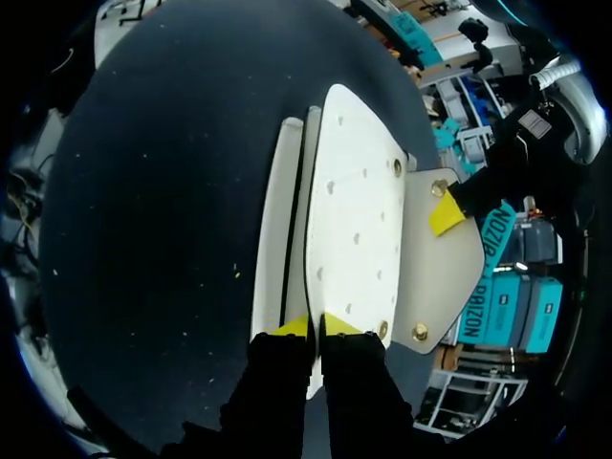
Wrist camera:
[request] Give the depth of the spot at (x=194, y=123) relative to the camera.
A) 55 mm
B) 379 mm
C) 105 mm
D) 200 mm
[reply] C)
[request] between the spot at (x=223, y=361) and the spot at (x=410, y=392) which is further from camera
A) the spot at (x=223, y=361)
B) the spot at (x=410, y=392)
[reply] B)
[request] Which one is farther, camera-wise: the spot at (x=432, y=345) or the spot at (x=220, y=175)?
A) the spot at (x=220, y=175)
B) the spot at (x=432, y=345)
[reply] B)
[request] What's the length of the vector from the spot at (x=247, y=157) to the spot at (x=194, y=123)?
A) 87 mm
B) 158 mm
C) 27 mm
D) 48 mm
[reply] D)
